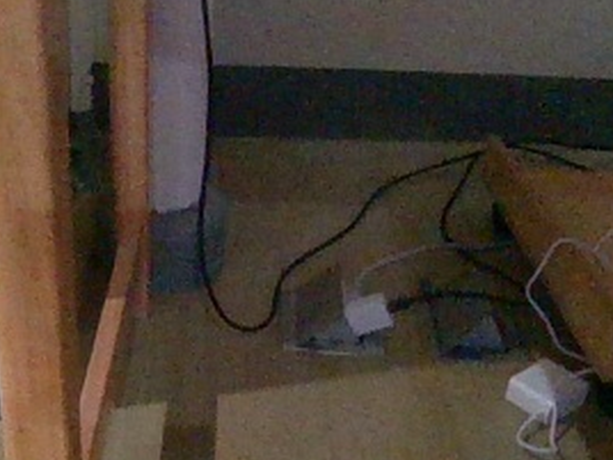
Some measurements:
> If I drew a straight line from pixel <502, 241> to pixel <499, 387>, how long would it be? Use cm. No need to be exact. Use a full sentence.
Measured in 3D, the distance from pixel <502, 241> to pixel <499, 387> is 28 centimetres.
> If I drew a straight line from pixel <204, 287> to pixel <511, 406>, how long would it be? Use cm. No need to be exact. Use a full sentence.
Measured in 3D, the distance from pixel <204, 287> to pixel <511, 406> is 35 centimetres.
> If I drew a straight line from pixel <202, 447> to pixel <540, 438>, how long would it be? Use cm. No need to be exact. Use a full sentence.
Measured in 3D, the distance from pixel <202, 447> to pixel <540, 438> is 32 centimetres.
> Which of these is closer to the viewer: pixel <499, 387> or pixel <502, 241>? Use a full sentence.
Of pixel <502, 241> and pixel <499, 387>, the one nearer the lens is pixel <499, 387>.
> Which of these is closer to the viewer: pixel <202, 447> or pixel <186, 213>? Use a full sentence.
When pixel <202, 447> and pixel <186, 213> are compared by distance to the camera, the closer is pixel <202, 447>.
> How far from the camera would you say pixel <511, 406> is? Use cm. No need to be exact. Use a full sentence.
Relative to the camera, pixel <511, 406> sits at a depth of 92 centimetres.
